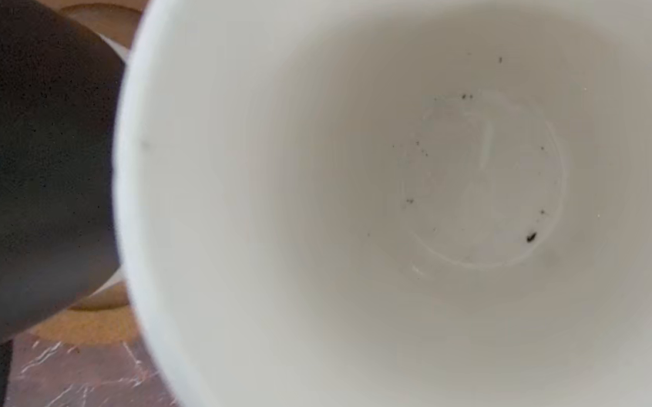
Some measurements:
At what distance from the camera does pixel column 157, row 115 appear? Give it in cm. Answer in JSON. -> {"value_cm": 6.7}
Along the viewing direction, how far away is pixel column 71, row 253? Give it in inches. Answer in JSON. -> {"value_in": 5.0}
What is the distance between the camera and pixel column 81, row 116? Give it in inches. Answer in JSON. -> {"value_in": 4.7}
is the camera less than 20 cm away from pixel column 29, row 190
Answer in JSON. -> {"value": true}
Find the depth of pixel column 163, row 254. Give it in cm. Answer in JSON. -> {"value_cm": 6.7}
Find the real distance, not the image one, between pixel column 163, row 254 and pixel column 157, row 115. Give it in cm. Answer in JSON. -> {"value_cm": 1.5}
